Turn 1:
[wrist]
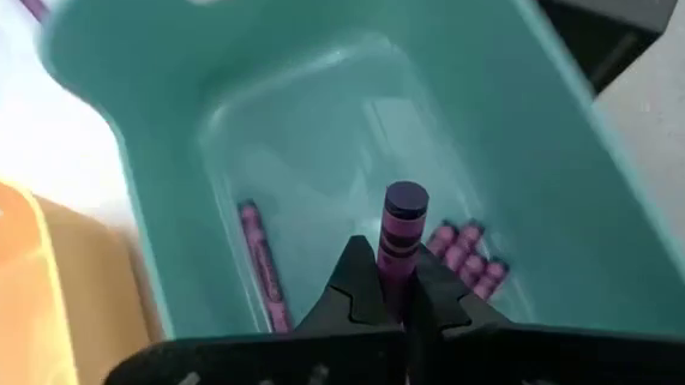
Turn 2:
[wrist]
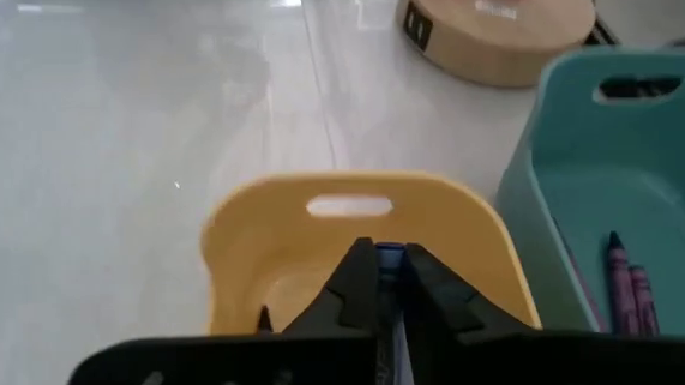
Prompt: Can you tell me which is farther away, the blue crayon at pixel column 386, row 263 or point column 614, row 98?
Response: point column 614, row 98

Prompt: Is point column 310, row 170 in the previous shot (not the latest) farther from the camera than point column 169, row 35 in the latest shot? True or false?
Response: False.

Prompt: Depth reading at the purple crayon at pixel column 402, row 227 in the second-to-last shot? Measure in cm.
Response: 8.0

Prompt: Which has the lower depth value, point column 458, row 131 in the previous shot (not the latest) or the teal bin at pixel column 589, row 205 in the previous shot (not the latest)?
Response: teal bin at pixel column 589, row 205 in the previous shot (not the latest)

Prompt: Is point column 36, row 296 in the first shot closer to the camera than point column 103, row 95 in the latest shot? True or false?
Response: True.

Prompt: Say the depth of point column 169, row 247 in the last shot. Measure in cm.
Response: 18.6

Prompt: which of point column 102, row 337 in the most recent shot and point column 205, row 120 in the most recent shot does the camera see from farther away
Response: point column 205, row 120 in the most recent shot

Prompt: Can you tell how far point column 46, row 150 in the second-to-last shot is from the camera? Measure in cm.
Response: 21.8

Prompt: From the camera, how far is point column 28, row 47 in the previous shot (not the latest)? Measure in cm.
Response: 23.6

